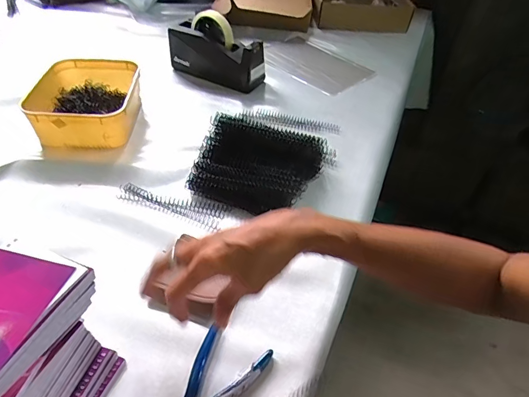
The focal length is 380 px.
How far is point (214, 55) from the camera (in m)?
0.767
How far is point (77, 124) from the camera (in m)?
0.635
